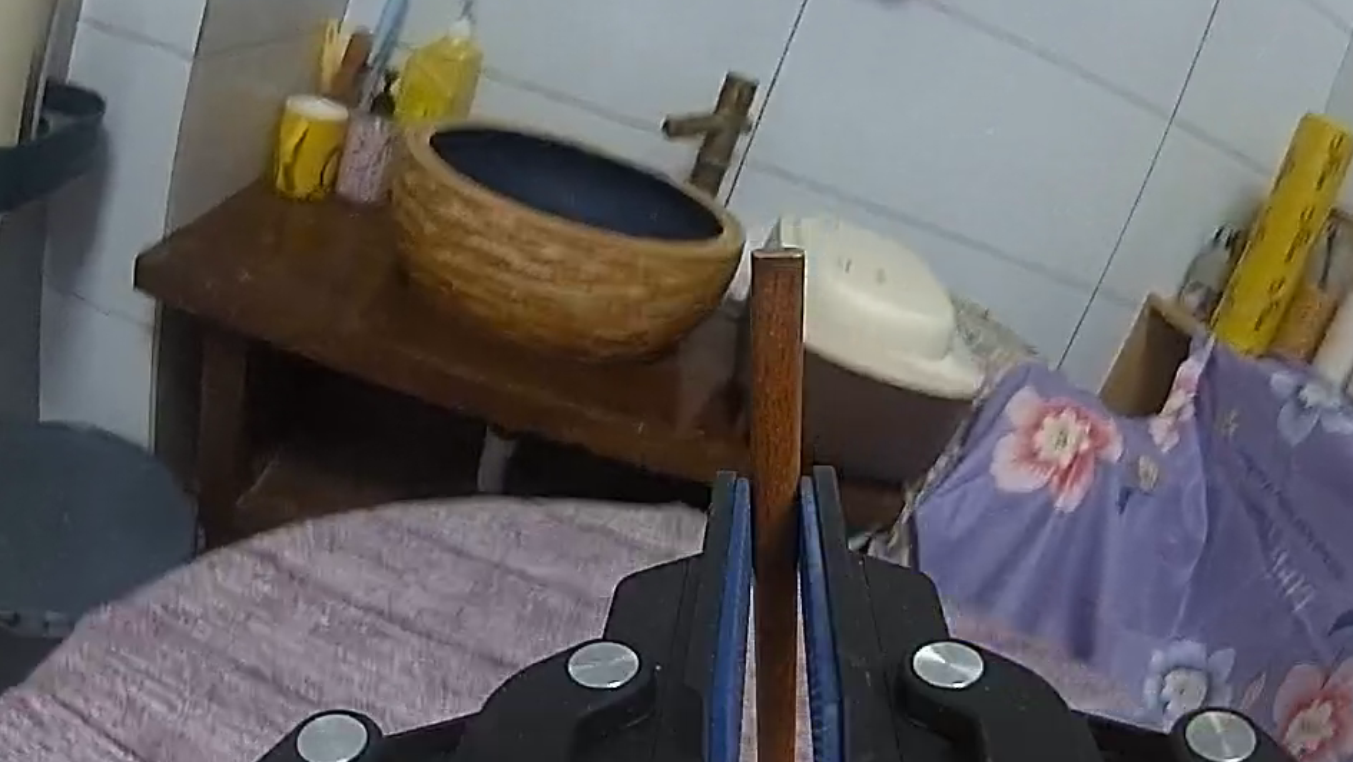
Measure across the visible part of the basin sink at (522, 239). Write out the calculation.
Real span ≈ 34.9 cm
Edge pixels: (388, 202), (724, 296)
Span in pixels = √((724 − 388)² + (296 − 202)²) = 349 px
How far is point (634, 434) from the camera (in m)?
0.777
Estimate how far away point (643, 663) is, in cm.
7.7
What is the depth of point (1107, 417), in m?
0.914
